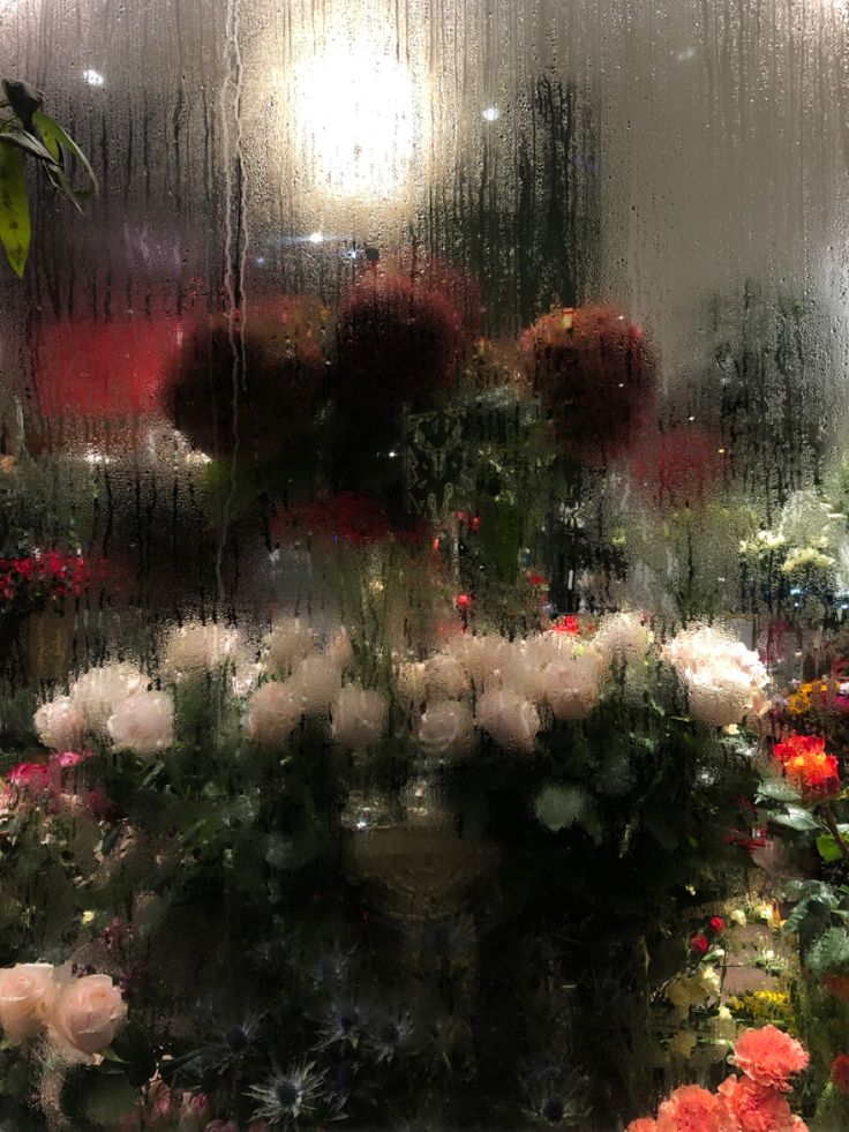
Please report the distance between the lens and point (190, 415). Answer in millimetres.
Roughly 1092 mm.

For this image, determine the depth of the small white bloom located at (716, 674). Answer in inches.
That's 41.4 in.

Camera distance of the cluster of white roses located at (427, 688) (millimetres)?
1069 mm or so.

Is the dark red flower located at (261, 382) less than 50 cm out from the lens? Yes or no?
No.

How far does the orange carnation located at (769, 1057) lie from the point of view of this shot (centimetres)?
Roughly 102.0 cm.

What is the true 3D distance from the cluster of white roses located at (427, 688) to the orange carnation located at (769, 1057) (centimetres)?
Somewhere around 44.5 cm.

